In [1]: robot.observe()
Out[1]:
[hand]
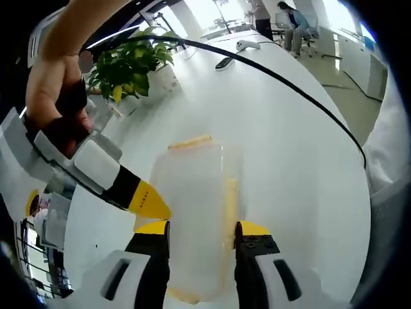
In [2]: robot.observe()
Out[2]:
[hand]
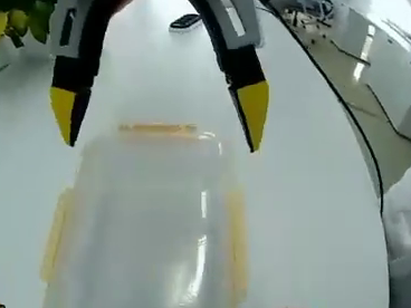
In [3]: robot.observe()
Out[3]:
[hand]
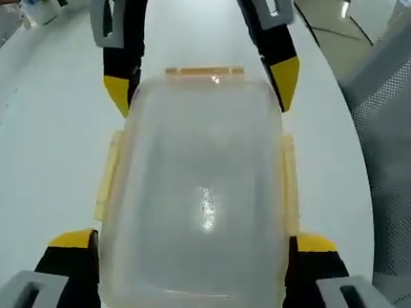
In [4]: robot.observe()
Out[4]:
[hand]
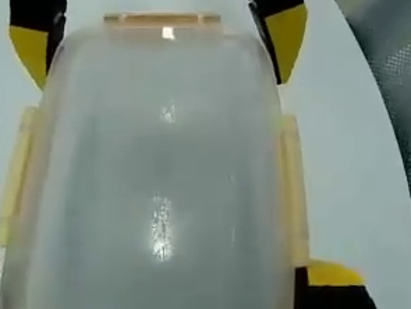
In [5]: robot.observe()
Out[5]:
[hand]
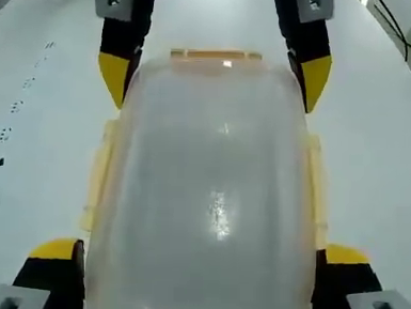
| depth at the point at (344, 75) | 21.9 cm |
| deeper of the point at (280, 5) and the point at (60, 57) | the point at (60, 57) |
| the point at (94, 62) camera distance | 24.4 cm |
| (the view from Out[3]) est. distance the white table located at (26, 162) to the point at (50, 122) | 7.2 cm |
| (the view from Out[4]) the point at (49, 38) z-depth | 10.9 cm |
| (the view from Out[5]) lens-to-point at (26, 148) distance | 19.8 cm |
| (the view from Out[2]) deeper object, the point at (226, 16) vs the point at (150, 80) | the point at (150, 80) |
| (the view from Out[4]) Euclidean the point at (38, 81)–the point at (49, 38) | 3.2 cm |
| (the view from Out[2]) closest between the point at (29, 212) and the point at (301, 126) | the point at (29, 212) |
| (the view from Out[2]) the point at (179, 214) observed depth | 20.9 cm |
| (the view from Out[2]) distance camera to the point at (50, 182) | 21.8 cm |
